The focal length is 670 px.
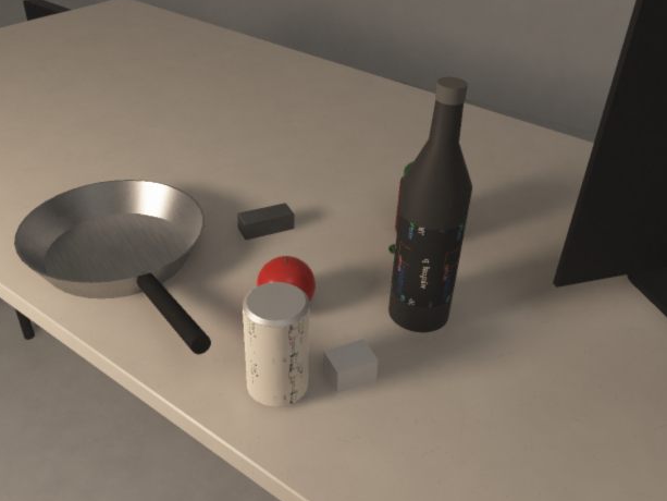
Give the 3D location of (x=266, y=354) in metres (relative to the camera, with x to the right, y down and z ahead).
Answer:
(-0.066, 0.102, 0.655)

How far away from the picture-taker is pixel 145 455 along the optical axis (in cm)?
156.1

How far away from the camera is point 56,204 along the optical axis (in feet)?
3.065

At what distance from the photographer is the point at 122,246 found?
0.916m

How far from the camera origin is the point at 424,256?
738mm

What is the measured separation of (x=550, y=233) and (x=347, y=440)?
1.610 ft

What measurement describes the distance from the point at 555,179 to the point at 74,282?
774 millimetres

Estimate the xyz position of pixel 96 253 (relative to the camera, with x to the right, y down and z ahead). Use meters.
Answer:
(-0.320, 0.004, 0.902)

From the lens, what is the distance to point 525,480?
2.105ft

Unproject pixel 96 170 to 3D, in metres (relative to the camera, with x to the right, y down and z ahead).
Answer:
(-0.386, -0.130, 1.088)

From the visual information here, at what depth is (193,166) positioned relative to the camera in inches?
43.74

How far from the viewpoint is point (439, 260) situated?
741 mm

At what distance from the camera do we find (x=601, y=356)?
78.2 centimetres

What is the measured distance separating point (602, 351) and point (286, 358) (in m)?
0.389

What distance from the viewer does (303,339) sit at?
0.662 metres

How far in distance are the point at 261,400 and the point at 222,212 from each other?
0.381m
